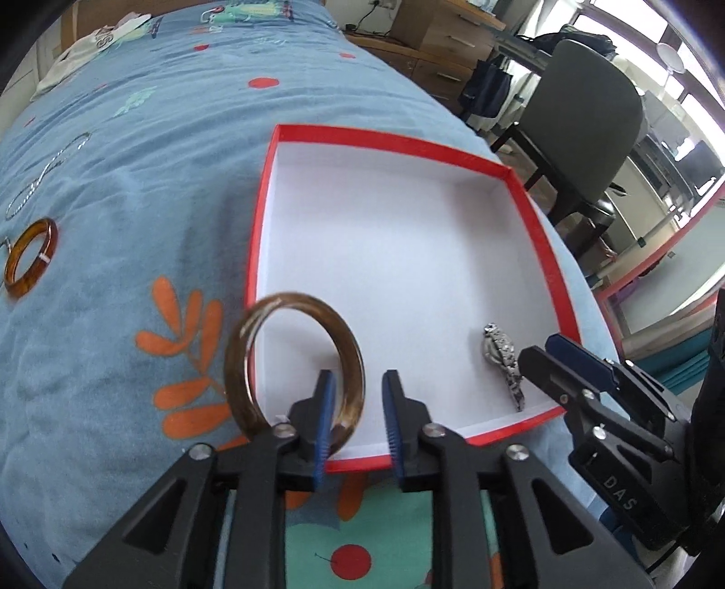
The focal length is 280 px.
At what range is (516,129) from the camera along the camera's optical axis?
72.2 centimetres

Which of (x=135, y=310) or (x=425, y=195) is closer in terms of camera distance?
(x=135, y=310)

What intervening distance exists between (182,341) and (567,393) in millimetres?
197

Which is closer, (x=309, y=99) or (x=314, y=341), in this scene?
(x=314, y=341)

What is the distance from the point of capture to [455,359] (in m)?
0.163

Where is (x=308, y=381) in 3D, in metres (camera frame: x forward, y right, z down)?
(0.139, -0.026, 0.040)

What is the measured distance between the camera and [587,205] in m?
0.619

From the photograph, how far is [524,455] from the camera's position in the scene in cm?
6.2

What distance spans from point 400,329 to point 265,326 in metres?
0.077

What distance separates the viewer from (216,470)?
62 millimetres

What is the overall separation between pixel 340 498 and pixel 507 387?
126 millimetres

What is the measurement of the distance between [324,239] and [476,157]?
14.8cm

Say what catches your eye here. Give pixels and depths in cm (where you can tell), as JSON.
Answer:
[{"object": "silver watch", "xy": [499, 351], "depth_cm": 16.4}, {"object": "amber bangle", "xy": [30, 256]}, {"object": "white floor", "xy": [400, 249], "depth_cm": 18.7}, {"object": "chain", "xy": [45, 175]}, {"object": "brown bangle", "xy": [237, 367]}, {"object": "grey chair", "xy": [580, 113]}]

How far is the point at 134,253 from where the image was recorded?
0.134m

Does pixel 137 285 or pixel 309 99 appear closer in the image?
pixel 137 285

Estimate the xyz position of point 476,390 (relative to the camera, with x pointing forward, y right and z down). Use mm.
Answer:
(158, 73, 54)

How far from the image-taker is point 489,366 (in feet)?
0.545

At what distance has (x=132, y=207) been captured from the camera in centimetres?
14.6
